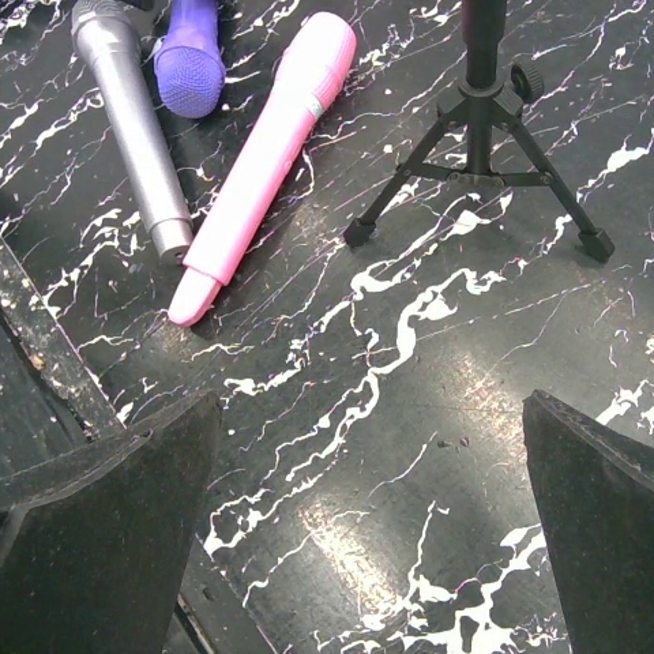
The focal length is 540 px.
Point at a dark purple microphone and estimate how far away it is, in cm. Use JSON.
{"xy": [190, 71], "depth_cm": 37.1}
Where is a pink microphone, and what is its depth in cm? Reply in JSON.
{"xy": [316, 60], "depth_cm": 35.8}
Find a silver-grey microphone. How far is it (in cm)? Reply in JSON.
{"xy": [105, 34], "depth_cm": 39.5}
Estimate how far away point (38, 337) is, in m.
0.382
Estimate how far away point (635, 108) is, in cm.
35.2
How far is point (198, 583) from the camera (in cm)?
31.2
